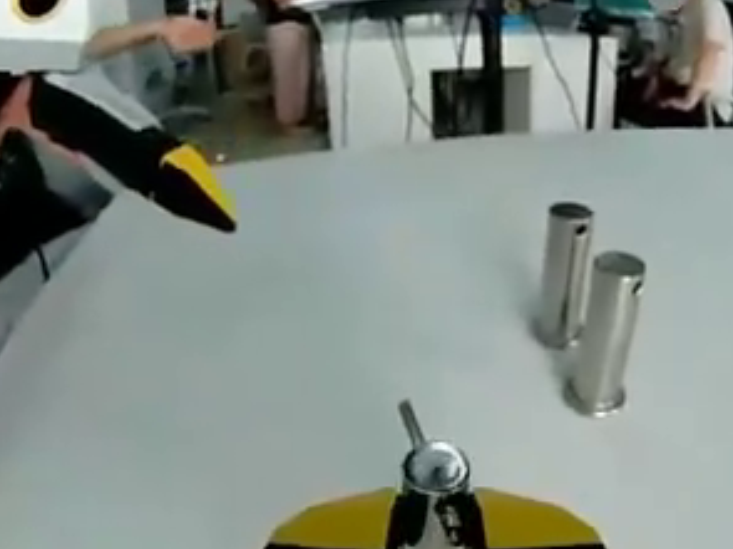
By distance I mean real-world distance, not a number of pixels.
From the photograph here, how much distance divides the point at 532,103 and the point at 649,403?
1978 millimetres

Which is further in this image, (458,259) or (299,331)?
(458,259)

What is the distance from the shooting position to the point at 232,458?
0.618 feet

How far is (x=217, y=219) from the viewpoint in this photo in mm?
230

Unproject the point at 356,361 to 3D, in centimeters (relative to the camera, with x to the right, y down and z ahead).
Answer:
(-0.5, 3.9, 23.6)

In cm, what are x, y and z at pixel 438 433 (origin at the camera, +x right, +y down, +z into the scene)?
(2.7, 6.0, 19.3)

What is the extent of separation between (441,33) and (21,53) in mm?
1810

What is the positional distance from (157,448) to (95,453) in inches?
1.16

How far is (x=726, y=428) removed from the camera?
0.554 ft

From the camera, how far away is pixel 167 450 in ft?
0.633

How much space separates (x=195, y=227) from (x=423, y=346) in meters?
0.226

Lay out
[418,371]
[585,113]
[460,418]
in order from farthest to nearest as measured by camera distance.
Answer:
1. [585,113]
2. [418,371]
3. [460,418]

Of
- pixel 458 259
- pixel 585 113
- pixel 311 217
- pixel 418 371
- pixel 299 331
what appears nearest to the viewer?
pixel 418 371

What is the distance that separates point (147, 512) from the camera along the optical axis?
0.543 feet

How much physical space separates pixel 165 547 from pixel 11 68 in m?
0.219

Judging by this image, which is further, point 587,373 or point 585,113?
point 585,113

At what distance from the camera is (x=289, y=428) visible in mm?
202

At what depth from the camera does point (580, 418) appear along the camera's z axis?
7.45 inches

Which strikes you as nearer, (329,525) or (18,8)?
(329,525)

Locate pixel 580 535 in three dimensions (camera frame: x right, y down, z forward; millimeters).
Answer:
(39, 49, 84)

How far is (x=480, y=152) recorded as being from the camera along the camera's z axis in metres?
0.496

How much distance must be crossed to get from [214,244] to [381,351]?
6.75 inches

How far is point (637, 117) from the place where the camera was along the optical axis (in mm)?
1927
